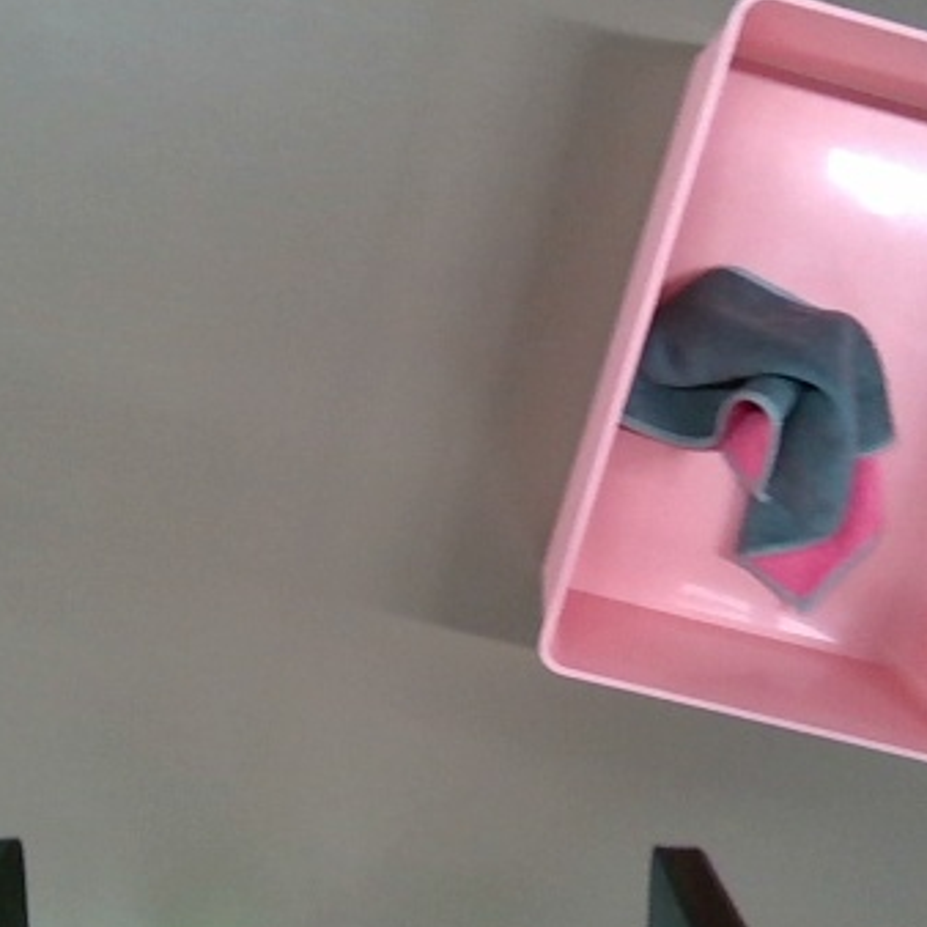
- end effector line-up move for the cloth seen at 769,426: right 18.6 centimetres, up 4.7 centimetres
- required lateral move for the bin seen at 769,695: right
